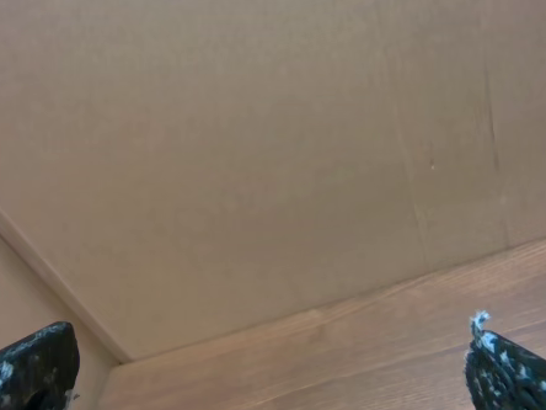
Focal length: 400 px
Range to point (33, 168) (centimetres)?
65.1 centimetres
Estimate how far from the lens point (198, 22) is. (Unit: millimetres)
532 millimetres
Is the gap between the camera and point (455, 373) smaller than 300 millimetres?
no
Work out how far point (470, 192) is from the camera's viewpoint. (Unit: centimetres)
66.7 centimetres
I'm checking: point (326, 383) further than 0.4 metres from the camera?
yes
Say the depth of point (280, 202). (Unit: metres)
0.681 metres
